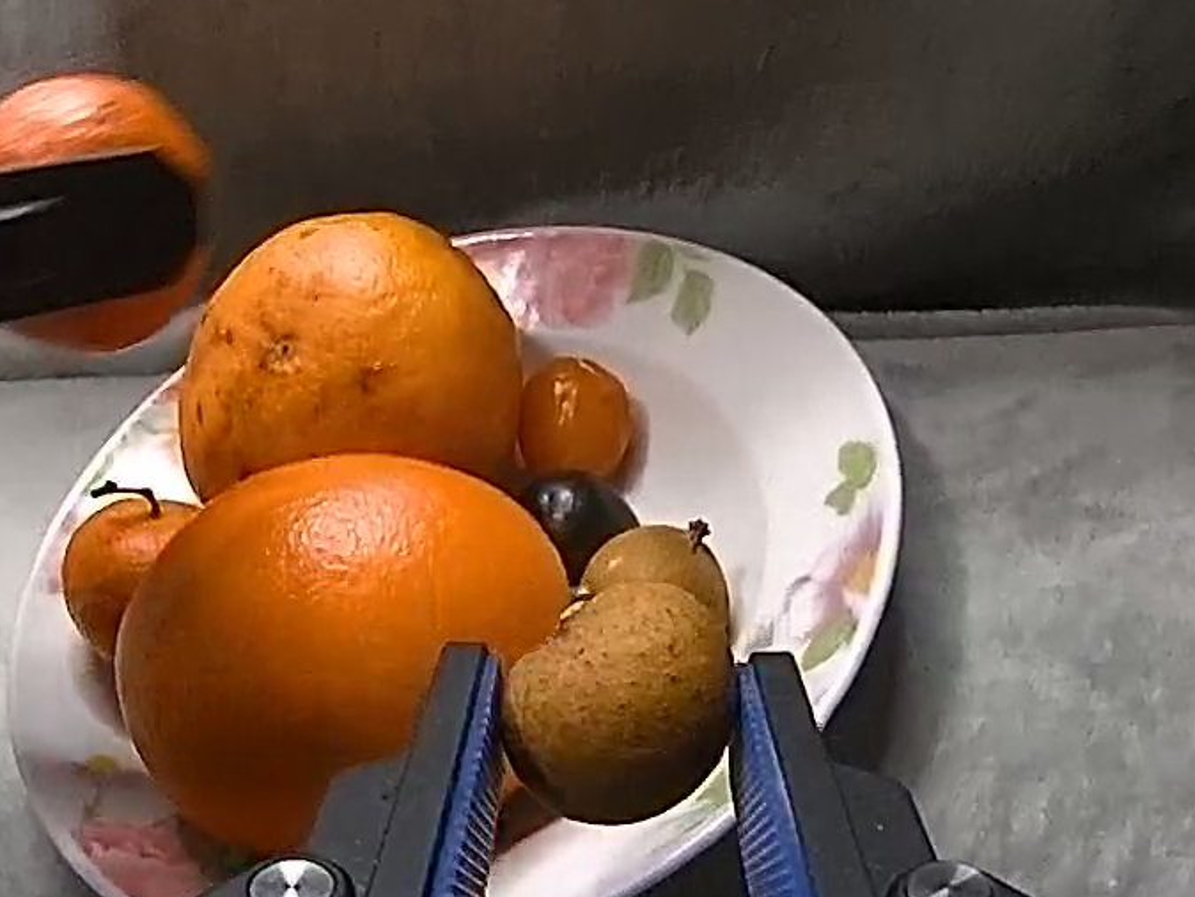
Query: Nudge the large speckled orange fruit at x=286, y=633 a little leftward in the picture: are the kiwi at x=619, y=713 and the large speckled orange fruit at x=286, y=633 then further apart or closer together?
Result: further apart
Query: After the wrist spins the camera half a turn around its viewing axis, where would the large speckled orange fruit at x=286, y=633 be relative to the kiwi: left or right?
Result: right
